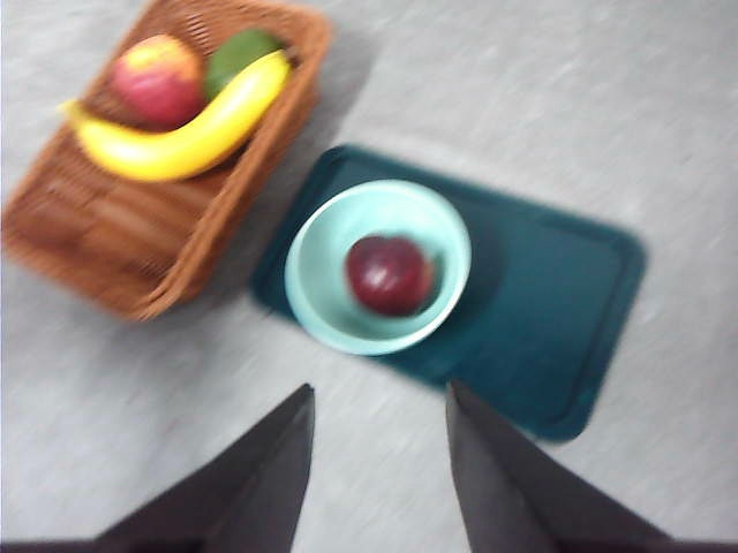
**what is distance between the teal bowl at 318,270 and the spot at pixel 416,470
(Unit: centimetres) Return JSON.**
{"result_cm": 15.2}

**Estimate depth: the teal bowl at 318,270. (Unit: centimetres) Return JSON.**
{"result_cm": 37.2}

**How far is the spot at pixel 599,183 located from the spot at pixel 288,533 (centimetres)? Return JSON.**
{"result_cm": 36.4}

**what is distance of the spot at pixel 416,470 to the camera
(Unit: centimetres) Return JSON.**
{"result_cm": 34.6}

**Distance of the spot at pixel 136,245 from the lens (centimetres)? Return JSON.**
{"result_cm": 44.9}

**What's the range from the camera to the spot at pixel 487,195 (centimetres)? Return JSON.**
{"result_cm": 40.4}

